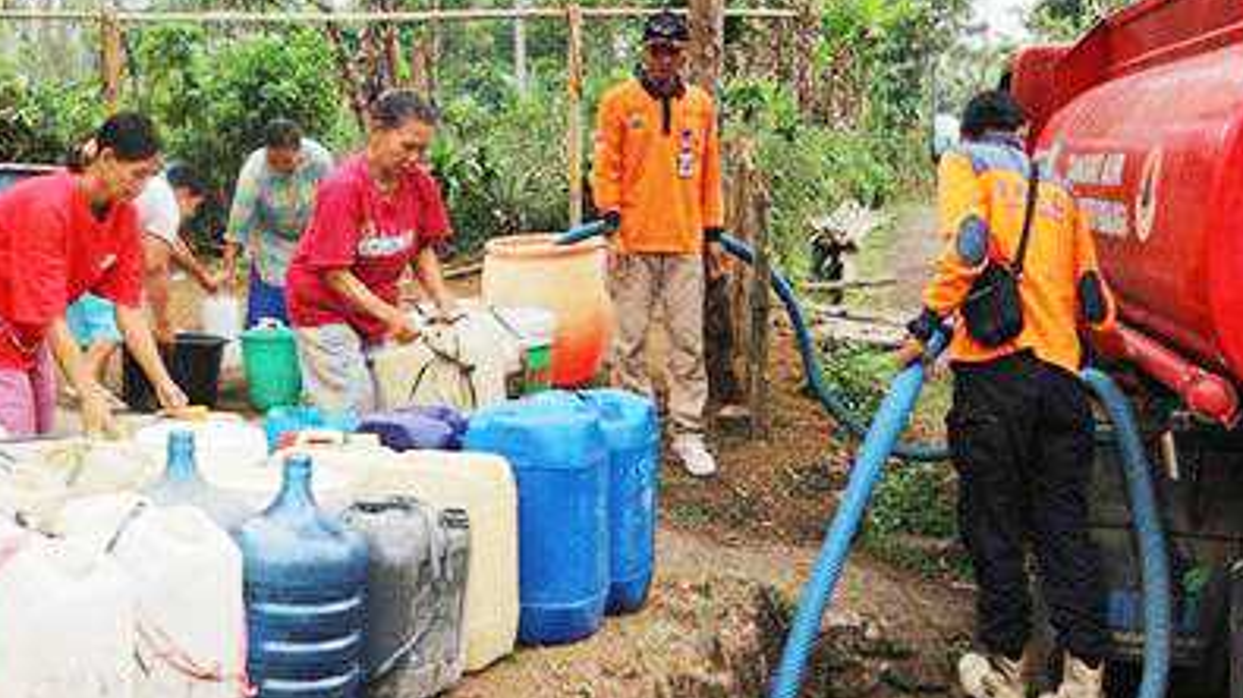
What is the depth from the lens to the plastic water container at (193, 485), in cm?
473.0
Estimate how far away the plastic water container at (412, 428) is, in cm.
585.9
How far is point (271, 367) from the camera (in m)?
7.416
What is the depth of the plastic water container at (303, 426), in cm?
570.7
